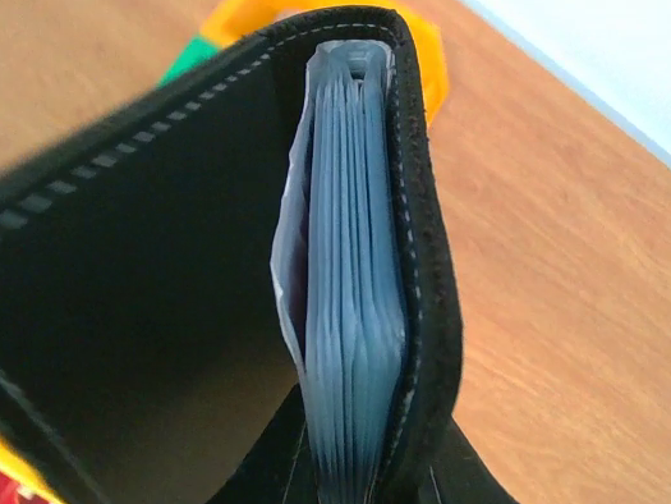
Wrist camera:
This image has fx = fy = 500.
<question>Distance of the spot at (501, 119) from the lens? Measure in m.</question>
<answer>0.484</answer>
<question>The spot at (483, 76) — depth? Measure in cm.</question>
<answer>48.9</answer>
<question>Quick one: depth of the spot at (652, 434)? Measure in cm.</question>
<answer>45.9</answer>
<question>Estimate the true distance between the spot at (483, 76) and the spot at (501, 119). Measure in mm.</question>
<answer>48</answer>
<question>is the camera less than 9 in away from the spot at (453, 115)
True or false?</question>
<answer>false</answer>
